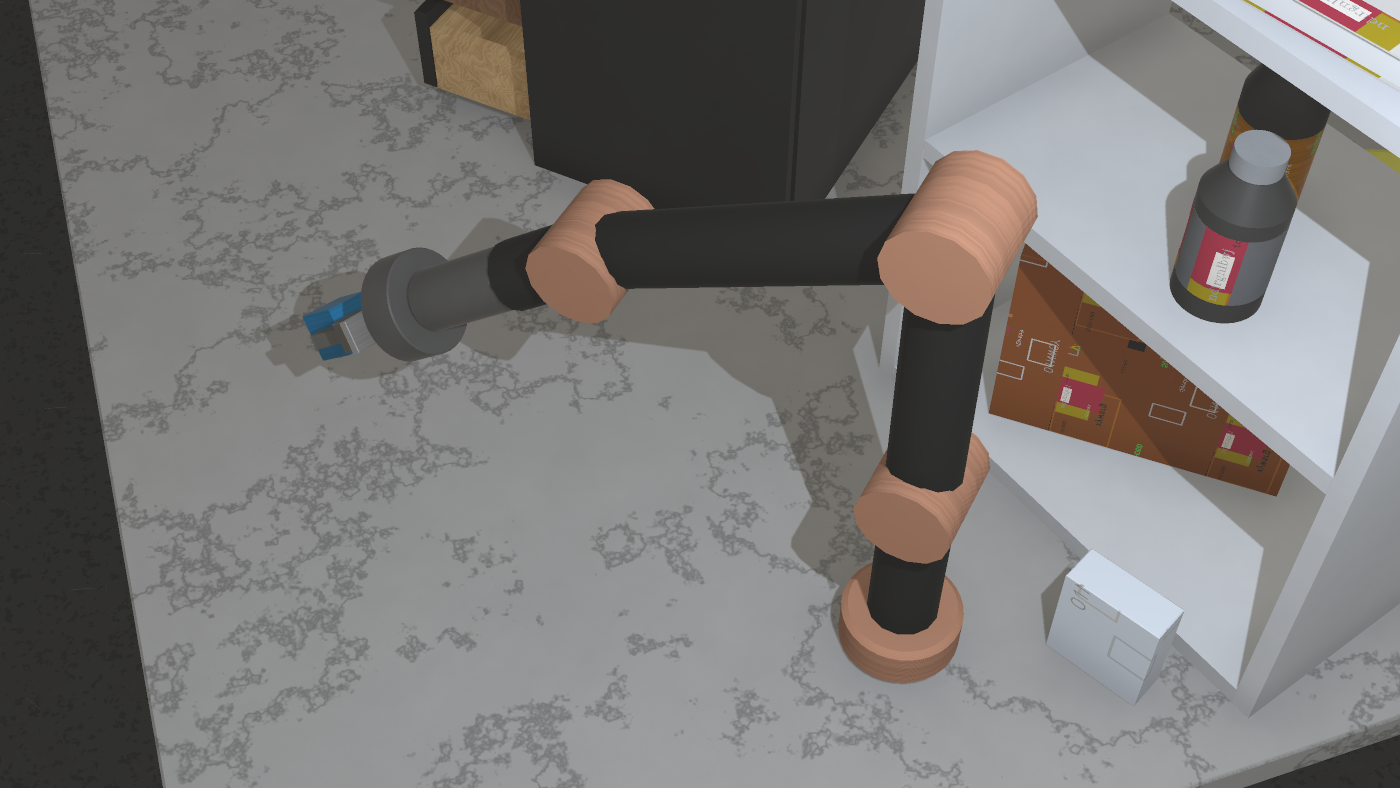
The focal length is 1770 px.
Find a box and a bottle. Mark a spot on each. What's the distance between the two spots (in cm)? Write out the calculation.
Box: at (1113, 626), depth: about 109.2 cm
Bottle: at (1235, 231), depth: about 97.0 cm
Difference in the image plane: about 23.5 cm
Depth difference = 109.2 - 97.0 = 12.2 cm
Distance = sqrt(difference in the image plane^2 + depth difference^2) = sqrt(23.5^2 + 12.2^2) = 26.5 cm
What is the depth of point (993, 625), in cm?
116.6
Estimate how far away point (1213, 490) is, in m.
1.221
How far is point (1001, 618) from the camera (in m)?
1.170
